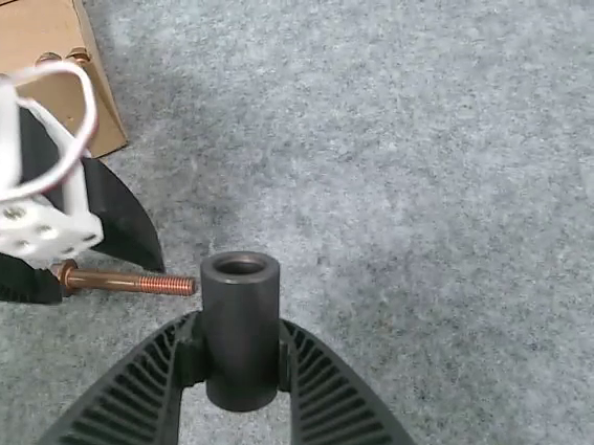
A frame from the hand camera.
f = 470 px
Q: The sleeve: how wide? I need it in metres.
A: approx. 0.020 meters
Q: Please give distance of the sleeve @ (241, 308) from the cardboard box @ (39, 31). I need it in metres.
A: approx. 0.337 meters
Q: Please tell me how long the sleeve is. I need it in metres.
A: approx. 0.043 meters
